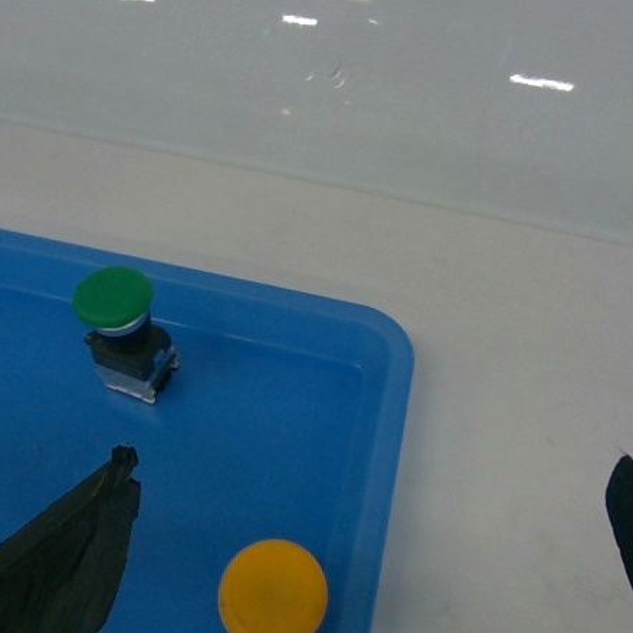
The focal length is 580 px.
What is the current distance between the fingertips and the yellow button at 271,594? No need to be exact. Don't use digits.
Twelve centimetres

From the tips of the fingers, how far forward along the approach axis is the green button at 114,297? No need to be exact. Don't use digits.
Seventeen centimetres

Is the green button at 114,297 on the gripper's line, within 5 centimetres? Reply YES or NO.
NO

